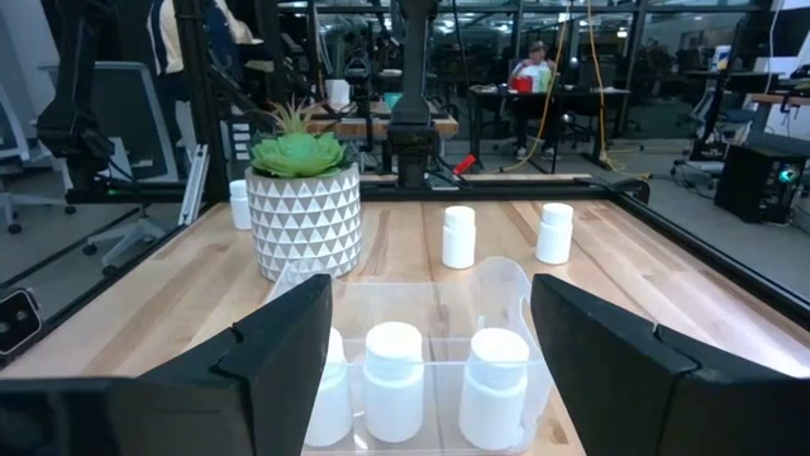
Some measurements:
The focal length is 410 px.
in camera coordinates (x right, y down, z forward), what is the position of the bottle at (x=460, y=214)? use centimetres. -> (6.8, -1.7, 50.0)
